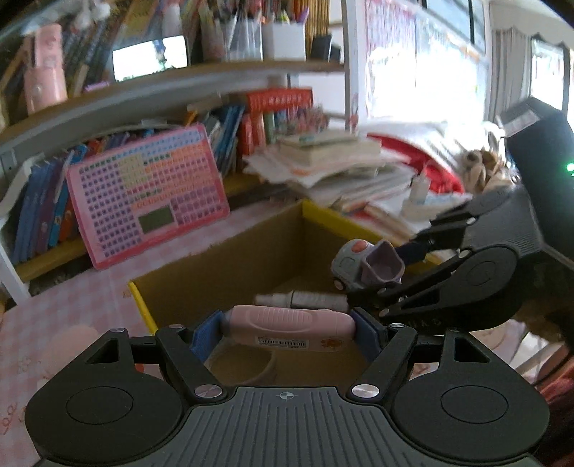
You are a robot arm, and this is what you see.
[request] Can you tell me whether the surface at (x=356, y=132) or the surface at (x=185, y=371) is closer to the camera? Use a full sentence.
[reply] Comparing the surface at (x=356, y=132) and the surface at (x=185, y=371), the smaller distance from the camera belongs to the surface at (x=185, y=371).
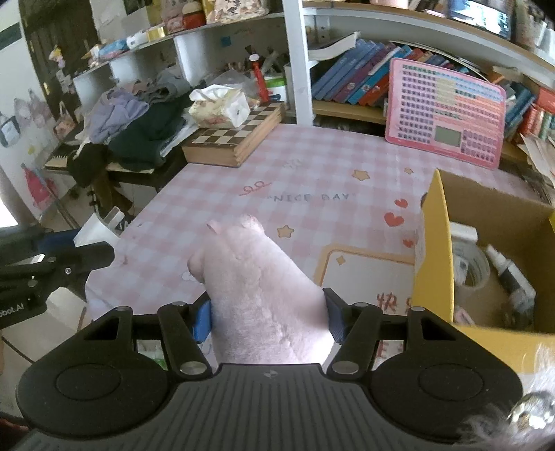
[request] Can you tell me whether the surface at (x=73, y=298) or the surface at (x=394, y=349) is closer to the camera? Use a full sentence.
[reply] Comparing the surface at (x=73, y=298) and the surface at (x=394, y=349), the smaller distance from the camera belongs to the surface at (x=394, y=349).
